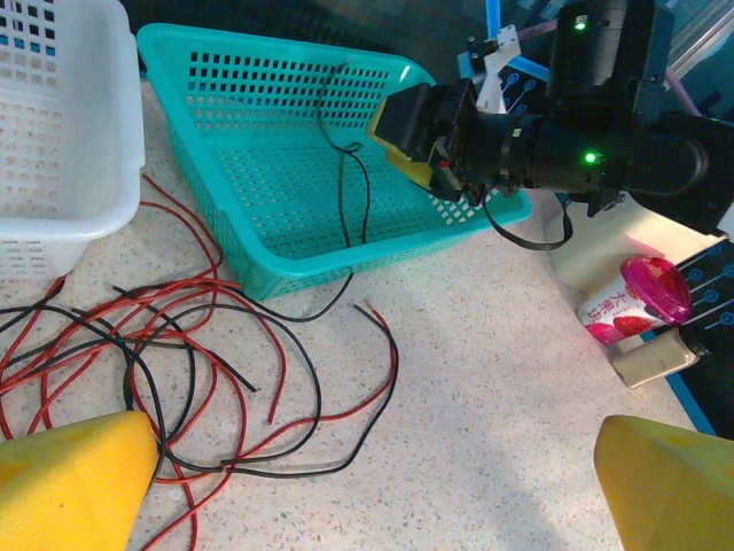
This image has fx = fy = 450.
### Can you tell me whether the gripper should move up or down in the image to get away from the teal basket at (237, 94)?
down

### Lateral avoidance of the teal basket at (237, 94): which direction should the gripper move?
right

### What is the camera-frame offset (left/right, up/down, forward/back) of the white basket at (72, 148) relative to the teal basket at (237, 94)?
left 117 mm, down 77 mm and back 80 mm

